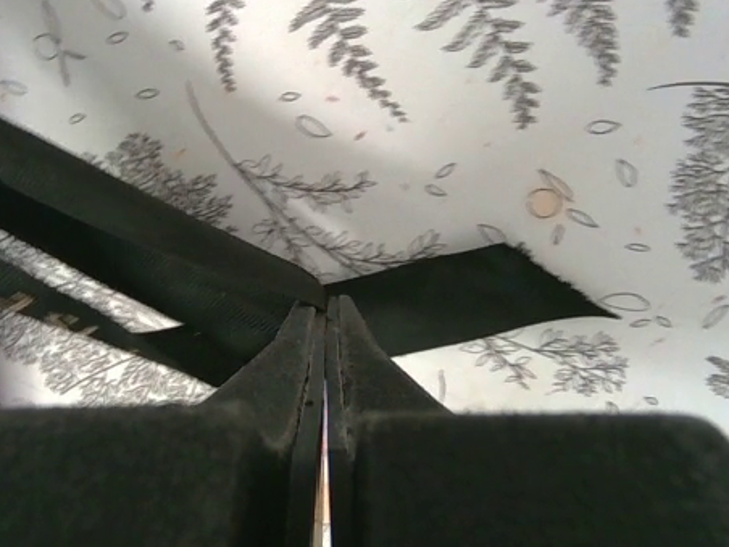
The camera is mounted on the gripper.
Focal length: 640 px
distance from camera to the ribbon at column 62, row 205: 5.3 inches
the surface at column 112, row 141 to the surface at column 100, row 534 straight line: 5.9 inches
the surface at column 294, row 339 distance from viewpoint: 4.4 inches
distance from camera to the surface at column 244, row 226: 6.5 inches
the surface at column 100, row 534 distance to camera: 1.2 inches
